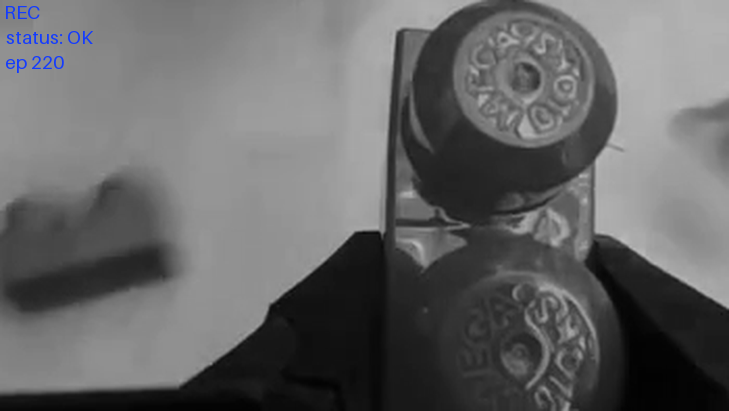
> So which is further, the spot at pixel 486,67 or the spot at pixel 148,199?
the spot at pixel 148,199
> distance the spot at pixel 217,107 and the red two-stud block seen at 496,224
~24.8cm
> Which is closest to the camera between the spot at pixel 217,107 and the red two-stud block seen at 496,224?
the red two-stud block seen at 496,224
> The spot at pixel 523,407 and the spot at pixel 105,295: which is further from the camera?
the spot at pixel 105,295
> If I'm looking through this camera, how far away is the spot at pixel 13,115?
~31.2cm
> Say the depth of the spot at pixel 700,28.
~34.7cm
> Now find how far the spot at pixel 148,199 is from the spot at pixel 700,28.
~29.5cm
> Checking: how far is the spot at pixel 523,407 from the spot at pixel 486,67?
~3.8cm
